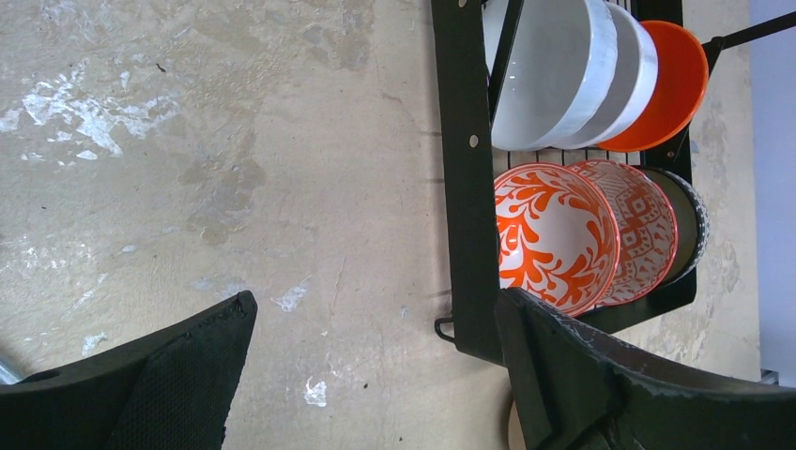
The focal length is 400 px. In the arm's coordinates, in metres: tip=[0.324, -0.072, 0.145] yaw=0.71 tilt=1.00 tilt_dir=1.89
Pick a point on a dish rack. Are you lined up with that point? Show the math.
Dish rack: pixel (473, 163)
Spot straight below the gripper: (285, 277)
Offset right in the image ~ 0.108 m
Offset up in the image ~ 0.077 m
Image right, in the arm's axes = (cos(yaw), sin(yaw)) = (cos(0.71), sin(0.71)) = (0.758, 0.652)
Image up, in the arm's axes = (-sin(yaw), cos(yaw)) = (-0.652, 0.758)
Move = offset right * image right + offset up * image up = 0.108 * (0.758, 0.652) + 0.077 * (-0.652, 0.758) = (0.032, 0.129) m
Target = tip + move = (0.324, -0.072) + (0.032, 0.129) = (0.356, 0.057) m
Distance to move = sqrt(0.032**2 + 0.129**2) = 0.133 m
Lined up (within 0.02 m)? 0.133 >= 0.02, so no
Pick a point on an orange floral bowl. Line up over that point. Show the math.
Orange floral bowl: pixel (557, 222)
Spot straight below the gripper: (285, 277)
Offset right in the image ~ 0.200 m
Offset up in the image ~ 0.042 m
Image right, in the arm's axes = (cos(yaw), sin(yaw)) = (cos(0.71), sin(0.71)) = (0.758, 0.652)
Image up, in the arm's axes = (-sin(yaw), cos(yaw)) = (-0.652, 0.758)
Move = offset right * image right + offset up * image up = 0.200 * (0.758, 0.652) + 0.042 * (-0.652, 0.758) = (0.124, 0.162) m
Target = tip + move = (0.324, -0.072) + (0.124, 0.162) = (0.448, 0.090) m
Distance to move = sqrt(0.124**2 + 0.162**2) = 0.204 m
Already lined up (within 0.02 m)? 0.204 >= 0.02, so no
